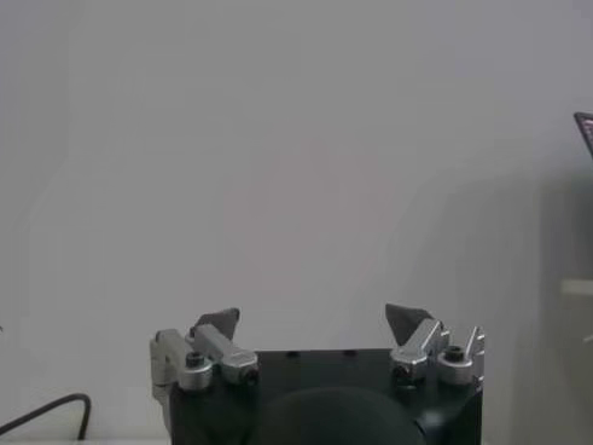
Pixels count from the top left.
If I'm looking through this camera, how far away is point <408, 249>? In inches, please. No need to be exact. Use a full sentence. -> From where the picture was taken, point <408, 249> is about 22 inches away.
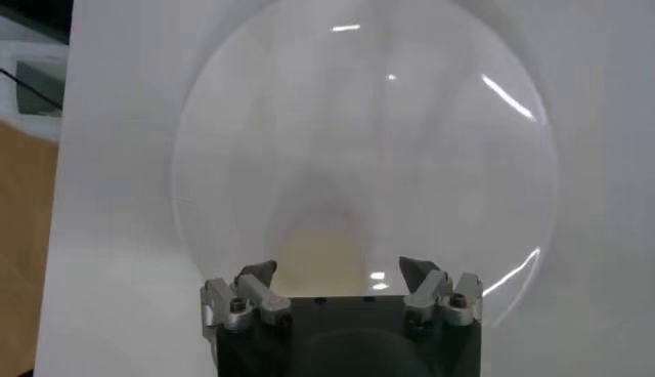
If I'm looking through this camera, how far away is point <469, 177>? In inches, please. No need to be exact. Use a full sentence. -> From where the picture was taken, point <469, 177> is about 12 inches away.
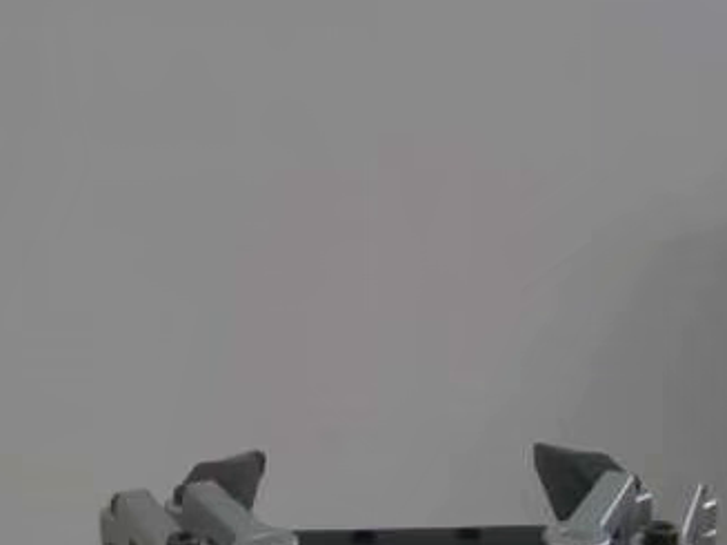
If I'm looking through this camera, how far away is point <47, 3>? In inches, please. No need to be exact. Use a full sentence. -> From where the picture was taken, point <47, 3> is about 21 inches away.
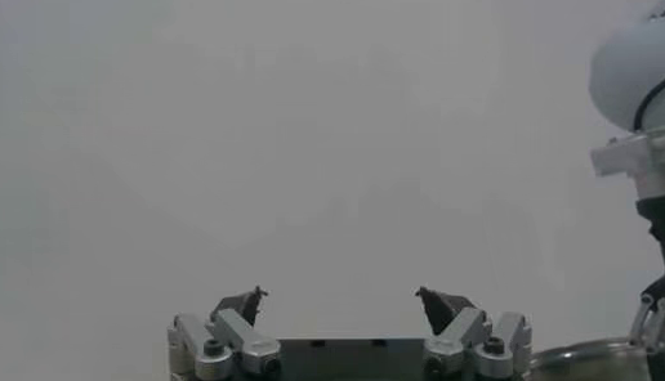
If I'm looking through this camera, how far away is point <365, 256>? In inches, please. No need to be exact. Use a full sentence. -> From where the picture was taken, point <365, 256> is about 26 inches away.
